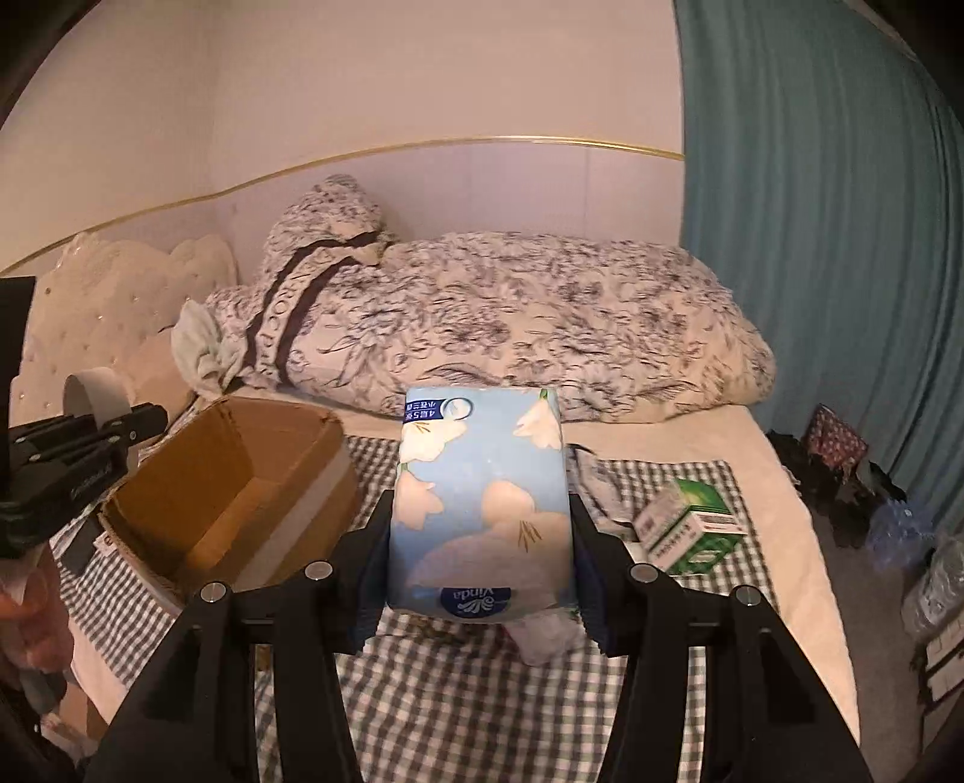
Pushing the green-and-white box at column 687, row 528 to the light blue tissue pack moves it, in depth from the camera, closer
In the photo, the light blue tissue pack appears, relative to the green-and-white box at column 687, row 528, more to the left.
